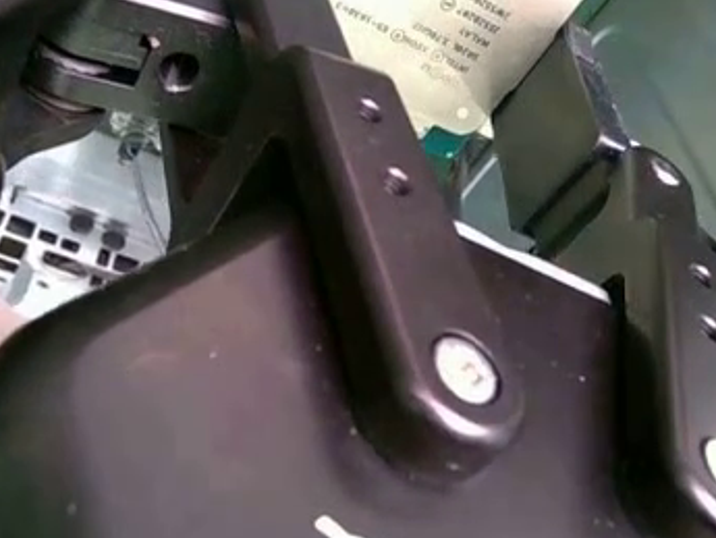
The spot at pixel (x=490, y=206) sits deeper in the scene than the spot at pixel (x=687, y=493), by twenty-four centimetres.
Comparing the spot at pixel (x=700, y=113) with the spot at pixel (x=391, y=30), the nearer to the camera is the spot at pixel (x=391, y=30).
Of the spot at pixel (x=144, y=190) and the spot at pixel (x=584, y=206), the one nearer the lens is the spot at pixel (x=584, y=206).
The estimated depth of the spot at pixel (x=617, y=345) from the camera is nine centimetres.
